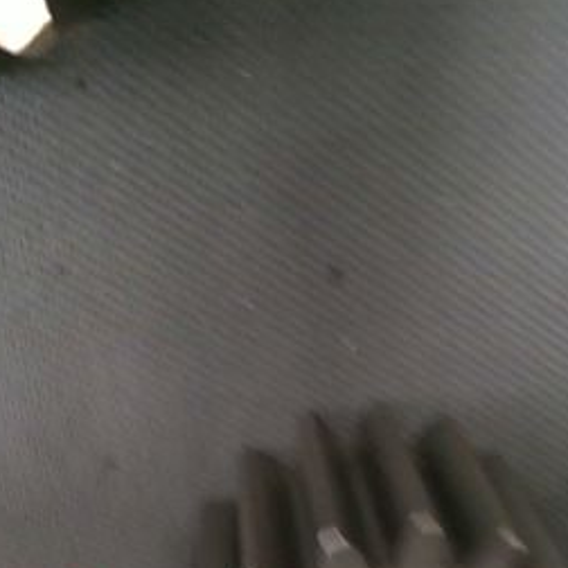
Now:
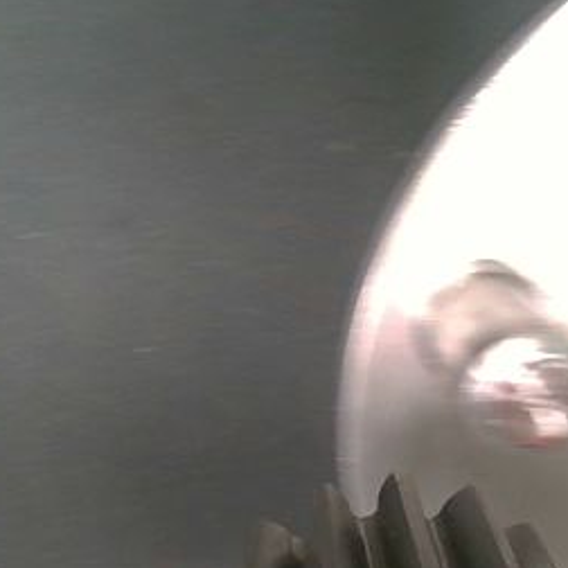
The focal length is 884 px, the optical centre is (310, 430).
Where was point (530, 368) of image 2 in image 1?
out of view
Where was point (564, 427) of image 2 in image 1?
out of view
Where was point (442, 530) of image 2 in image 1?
on the gripper
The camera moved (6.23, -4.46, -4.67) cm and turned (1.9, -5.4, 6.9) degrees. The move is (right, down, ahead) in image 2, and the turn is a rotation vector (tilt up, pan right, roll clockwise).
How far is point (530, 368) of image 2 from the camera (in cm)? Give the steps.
Same point in image 1: out of view, so can't triangulate
Depth ~ 12.6 cm
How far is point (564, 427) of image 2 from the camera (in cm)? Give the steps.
Same point in image 1: out of view, so can't triangulate
Depth ~ 13.0 cm
